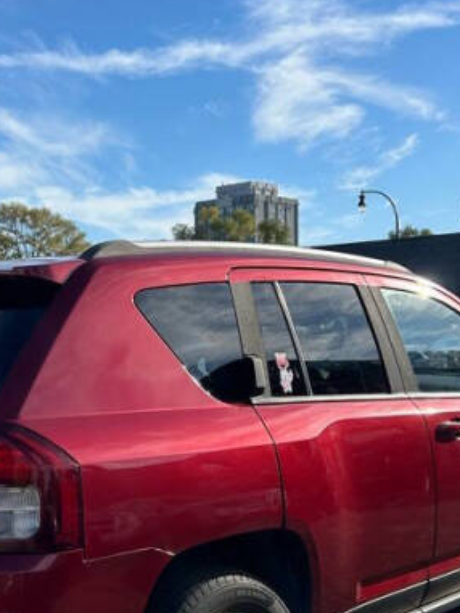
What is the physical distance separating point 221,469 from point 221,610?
42 cm

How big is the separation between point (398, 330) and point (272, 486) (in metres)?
1.25

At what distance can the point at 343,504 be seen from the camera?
3.25 m

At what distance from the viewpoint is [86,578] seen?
8.02ft

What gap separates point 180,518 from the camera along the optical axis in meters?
2.66

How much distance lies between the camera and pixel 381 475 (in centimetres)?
346

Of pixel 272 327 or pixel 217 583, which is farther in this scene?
pixel 272 327

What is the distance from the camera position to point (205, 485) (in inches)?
108

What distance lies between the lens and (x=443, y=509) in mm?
3787

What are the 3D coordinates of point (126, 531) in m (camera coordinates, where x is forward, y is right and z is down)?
(2.53, -0.29, 0.62)

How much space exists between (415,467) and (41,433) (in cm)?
171

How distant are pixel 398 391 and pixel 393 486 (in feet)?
1.40

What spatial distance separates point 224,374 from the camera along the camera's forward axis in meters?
3.06

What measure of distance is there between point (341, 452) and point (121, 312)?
0.98 meters

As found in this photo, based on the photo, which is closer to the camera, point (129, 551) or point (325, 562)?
point (129, 551)

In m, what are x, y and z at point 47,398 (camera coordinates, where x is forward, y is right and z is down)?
(2.57, -0.51, 0.26)

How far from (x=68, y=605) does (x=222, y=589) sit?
530 millimetres

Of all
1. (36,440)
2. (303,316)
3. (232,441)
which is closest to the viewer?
(36,440)

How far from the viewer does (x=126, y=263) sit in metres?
3.00

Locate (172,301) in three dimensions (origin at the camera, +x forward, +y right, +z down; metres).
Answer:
(3.03, -0.19, -0.01)

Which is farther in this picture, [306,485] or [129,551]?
[306,485]

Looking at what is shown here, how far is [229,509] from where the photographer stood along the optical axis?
280 centimetres

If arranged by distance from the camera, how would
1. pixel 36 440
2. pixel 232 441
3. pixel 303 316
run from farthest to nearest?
pixel 303 316 → pixel 232 441 → pixel 36 440
